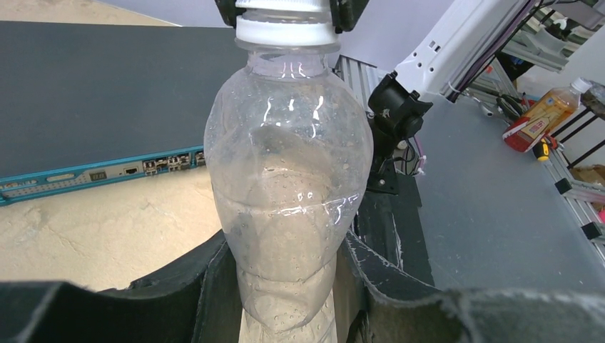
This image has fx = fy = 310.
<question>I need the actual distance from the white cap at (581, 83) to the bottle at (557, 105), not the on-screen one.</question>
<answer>Straight line: 6 cm.</answer>
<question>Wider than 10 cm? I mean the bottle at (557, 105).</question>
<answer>no</answer>
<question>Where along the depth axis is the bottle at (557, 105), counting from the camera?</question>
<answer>Looks like 65 cm.</answer>
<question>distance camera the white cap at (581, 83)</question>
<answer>Maybe 64 cm.</answer>
